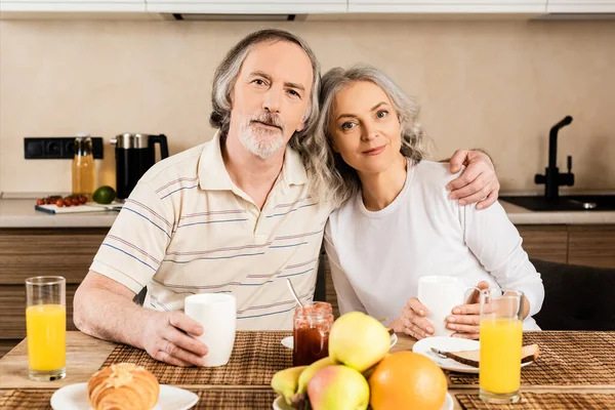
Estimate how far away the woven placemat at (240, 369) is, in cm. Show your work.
Endpoints: (105, 359), (291, 359)
True size ≈ 31.7 cm
Size in pixels = 291 − 105 = 186 px
Focal length ≈ 820 px
Depth = focal length × true size ÷ size in pixels = 820 × 31.7 ÷ 186 = 139.8 cm
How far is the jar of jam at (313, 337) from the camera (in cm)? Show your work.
Endpoints: (313, 302), (313, 362)
True size ≈ 10.0 cm
Size in pixels = 362 − 302 = 60 px
Depth = focal length × true size ÷ size in pixels = 820 × 10.0 ÷ 60 = 136.7 cm
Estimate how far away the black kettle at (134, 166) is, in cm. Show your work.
Endpoints: (122, 133), (122, 201)
True size ≈ 26.3 cm
Size in pixels = 201 − 133 = 68 px
Depth = focal length × true size ÷ size in pixels = 820 × 26.3 ÷ 68 = 317.1 cm
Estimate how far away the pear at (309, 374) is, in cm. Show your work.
Endpoints: (296, 394), (333, 359)
True size ≈ 6.9 cm
Size in pixels = √((333 − 296)² + (394 − 359)²) = 51 px
Depth = focal length × true size ÷ size in pixels = 820 × 6.9 ÷ 51 = 110.9 cm
